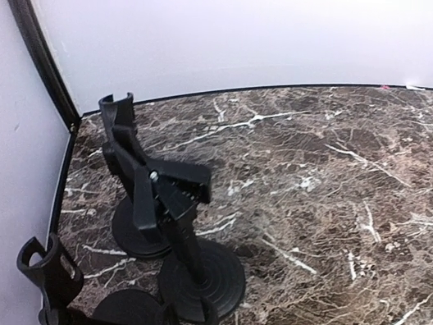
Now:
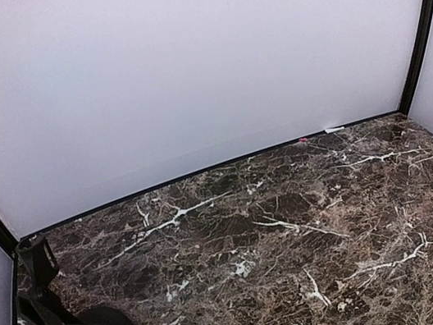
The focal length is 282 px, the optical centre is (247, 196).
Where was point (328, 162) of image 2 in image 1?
[405, 114]
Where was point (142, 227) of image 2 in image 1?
[216, 122]
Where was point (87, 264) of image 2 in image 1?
[152, 145]
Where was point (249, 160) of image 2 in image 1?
[332, 89]
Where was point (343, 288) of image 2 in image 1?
[394, 231]
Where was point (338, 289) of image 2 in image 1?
[390, 230]
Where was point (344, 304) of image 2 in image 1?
[391, 246]
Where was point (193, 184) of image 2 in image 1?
[273, 95]
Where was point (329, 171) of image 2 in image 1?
[404, 123]
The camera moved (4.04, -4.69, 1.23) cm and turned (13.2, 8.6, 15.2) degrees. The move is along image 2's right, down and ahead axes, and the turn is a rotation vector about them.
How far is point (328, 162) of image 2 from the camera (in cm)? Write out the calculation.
Match in image 1: (405, 114)
Lens distortion: too large to triangulate
Depth ≈ 60.5 cm
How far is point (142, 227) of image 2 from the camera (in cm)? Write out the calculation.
Match in image 1: (216, 122)
Lens distortion: too large to triangulate
Depth ≈ 47.9 cm
